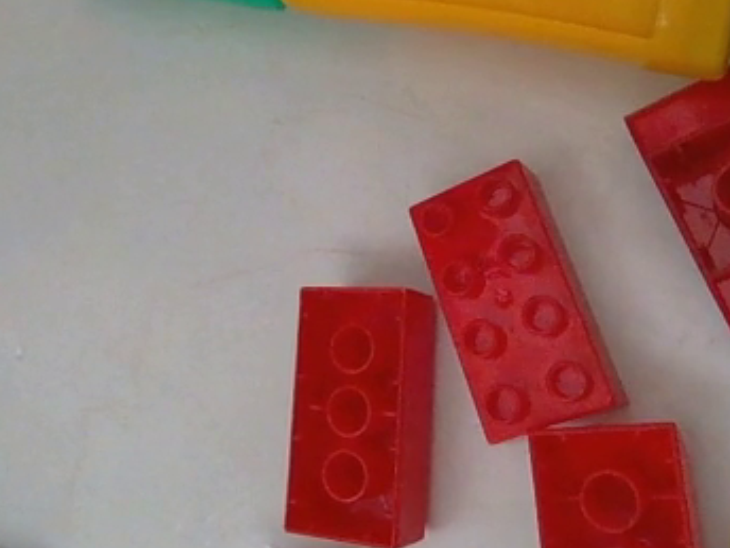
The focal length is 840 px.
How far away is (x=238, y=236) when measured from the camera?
0.879 feet

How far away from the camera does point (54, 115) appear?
314 millimetres

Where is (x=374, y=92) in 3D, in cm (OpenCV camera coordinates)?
(0.3, -5.6, 25.4)

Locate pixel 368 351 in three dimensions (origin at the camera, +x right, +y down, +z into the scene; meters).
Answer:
(0.001, 0.020, 0.221)

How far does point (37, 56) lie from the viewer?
1.063ft

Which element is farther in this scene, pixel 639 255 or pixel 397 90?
pixel 397 90

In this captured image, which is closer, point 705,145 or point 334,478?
point 705,145

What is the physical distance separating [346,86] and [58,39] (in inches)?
5.39

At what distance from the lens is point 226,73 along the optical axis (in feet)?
0.919

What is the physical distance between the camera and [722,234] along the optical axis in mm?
188

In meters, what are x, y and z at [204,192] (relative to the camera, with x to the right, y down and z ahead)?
(-0.054, -0.028, 0.277)

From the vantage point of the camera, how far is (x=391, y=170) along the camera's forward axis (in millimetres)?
247

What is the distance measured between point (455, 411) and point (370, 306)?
3.7 centimetres

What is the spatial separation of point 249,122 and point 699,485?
16.8cm

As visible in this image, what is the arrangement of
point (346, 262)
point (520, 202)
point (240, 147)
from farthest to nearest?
1. point (240, 147)
2. point (346, 262)
3. point (520, 202)

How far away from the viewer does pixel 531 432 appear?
19.7 cm

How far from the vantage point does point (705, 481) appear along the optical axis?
20.1 cm

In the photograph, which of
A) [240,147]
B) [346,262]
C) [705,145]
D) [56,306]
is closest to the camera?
[705,145]

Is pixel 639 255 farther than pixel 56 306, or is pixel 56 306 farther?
pixel 56 306

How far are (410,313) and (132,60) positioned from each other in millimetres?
156

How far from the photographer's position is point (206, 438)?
0.262 metres

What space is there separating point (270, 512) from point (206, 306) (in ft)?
0.220

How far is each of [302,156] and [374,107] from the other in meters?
0.028
